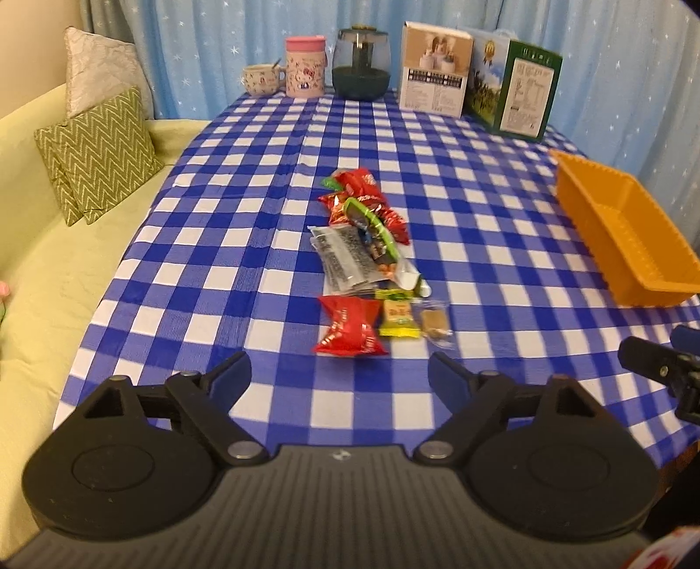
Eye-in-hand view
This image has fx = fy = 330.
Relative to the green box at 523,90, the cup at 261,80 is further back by 13.9 cm.
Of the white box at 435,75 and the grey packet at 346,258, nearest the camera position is the grey packet.
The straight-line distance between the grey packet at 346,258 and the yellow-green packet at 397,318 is 6.6 cm.
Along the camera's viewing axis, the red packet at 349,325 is 21.9 cm out.
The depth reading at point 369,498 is 4.7 cm.
